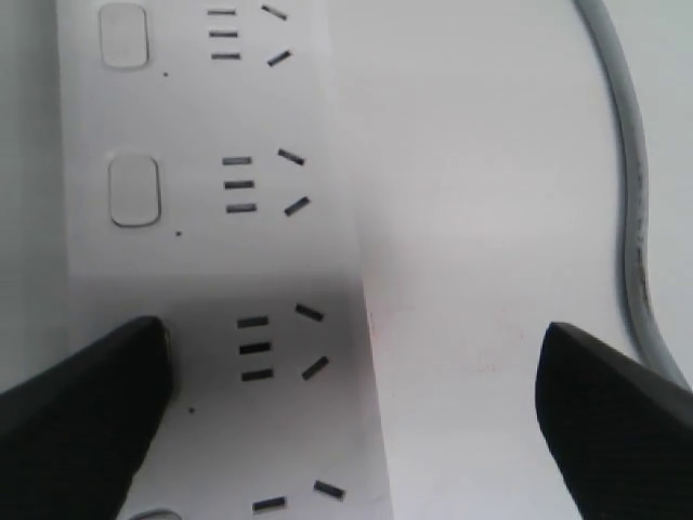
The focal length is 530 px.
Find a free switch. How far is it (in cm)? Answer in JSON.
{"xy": [133, 192], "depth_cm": 12.2}
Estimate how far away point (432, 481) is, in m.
0.16
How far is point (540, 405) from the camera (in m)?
0.12
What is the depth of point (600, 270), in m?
0.18
